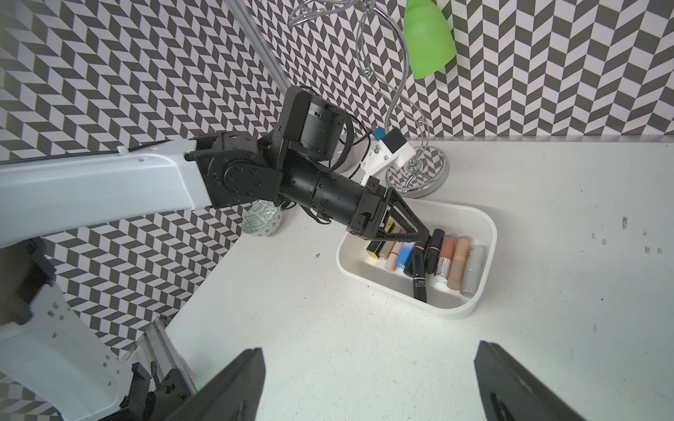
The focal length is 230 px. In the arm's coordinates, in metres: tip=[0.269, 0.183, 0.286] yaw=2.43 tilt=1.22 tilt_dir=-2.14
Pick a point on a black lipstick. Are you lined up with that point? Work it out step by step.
Black lipstick: at (420, 281)
Spot straight below the gripper: (443, 417)
Error right in the image ≈ 0.005 m (measured parallel to the ground, though from here the point appears left of the landing spot)
Error up in the image ≈ 0.158 m
Image right, in the arm's axes = (cos(yaw), sin(yaw)) = (cos(2.43), sin(2.43)) = (-0.757, 0.653)
Image up, in the arm's axes = (-sin(yaw), cos(yaw)) = (-0.653, -0.757)
Move = error right * image right + error up * image up = 0.005 * (-0.757, 0.653) + 0.158 * (-0.653, -0.757) = (-0.107, -0.116) m
Goal = tip + move = (0.269, 0.183) + (-0.107, -0.116) = (0.162, 0.067) m
Length of the move = sqrt((-0.107)^2 + (-0.116)^2) = 0.158 m
Lined up (within 0.02 m)? 0.158 >= 0.02, so no
